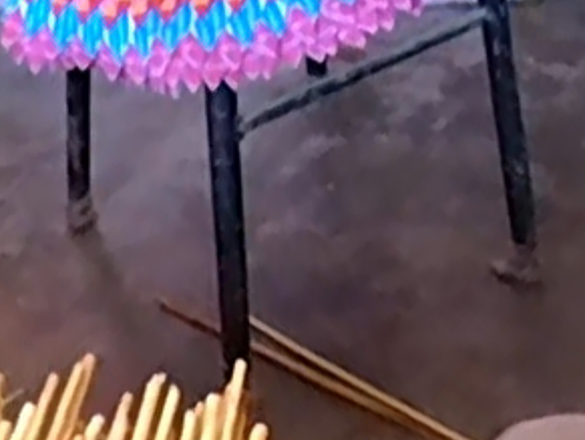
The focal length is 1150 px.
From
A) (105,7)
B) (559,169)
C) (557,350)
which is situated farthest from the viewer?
(559,169)

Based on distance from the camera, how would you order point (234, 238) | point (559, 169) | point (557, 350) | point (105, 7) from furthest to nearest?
point (559, 169) > point (557, 350) > point (234, 238) > point (105, 7)

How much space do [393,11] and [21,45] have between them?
0.274 meters

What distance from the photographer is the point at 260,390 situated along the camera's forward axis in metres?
1.020

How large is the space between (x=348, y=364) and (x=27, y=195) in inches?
16.56

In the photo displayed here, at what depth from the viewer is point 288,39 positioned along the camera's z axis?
79.9 cm

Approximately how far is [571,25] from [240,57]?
72.4 centimetres

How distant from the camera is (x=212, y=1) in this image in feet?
2.596

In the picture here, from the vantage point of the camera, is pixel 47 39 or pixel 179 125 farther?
pixel 179 125

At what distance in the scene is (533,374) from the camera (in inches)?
39.52

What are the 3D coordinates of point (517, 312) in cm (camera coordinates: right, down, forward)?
(20.7, 8.4, 107.0)

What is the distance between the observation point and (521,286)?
1.089 metres

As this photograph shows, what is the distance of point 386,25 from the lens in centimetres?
80.9

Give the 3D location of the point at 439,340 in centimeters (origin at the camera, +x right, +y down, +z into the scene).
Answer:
(13.5, 11.0, 106.8)

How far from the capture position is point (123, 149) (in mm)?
1255

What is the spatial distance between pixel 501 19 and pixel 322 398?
1.188ft

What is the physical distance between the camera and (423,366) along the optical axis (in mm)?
1049

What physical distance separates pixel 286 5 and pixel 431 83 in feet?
1.889

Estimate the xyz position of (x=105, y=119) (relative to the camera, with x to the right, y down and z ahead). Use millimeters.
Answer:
(-204, -110, 1256)

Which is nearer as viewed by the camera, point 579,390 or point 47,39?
point 47,39

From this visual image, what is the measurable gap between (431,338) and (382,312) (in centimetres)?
5.7

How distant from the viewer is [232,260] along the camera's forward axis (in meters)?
0.918

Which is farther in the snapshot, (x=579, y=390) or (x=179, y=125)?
(x=179, y=125)
